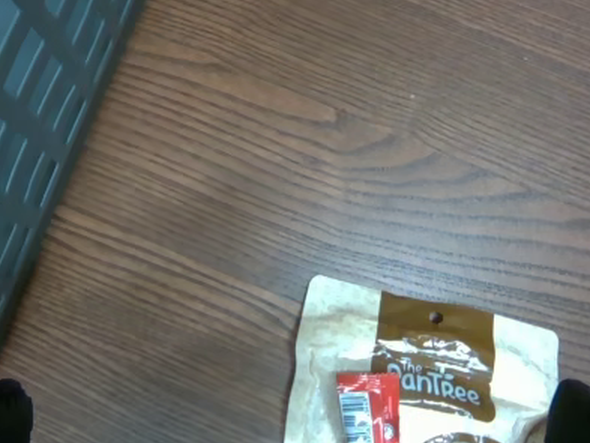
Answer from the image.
point (551, 77) camera depth:
32.6 centimetres
dist point (159, 397) to point (479, 397):
18.3 centimetres
lens-to-point (389, 140) distance:
31.4 centimetres
distance between point (389, 140) and point (542, 159):
10.0 centimetres
line length point (416, 343) to point (572, 62):
21.4 centimetres
